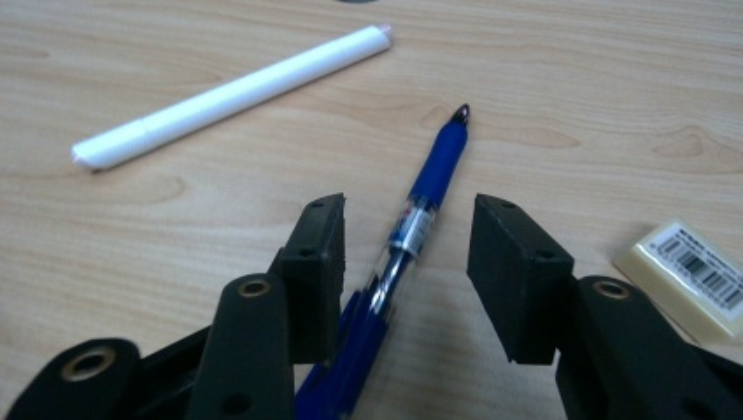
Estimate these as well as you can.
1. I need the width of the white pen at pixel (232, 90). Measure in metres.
About 0.012 metres.
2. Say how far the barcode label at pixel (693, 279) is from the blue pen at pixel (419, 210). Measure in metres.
About 0.080 metres.
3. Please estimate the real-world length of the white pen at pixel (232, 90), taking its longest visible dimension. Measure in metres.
About 0.144 metres.
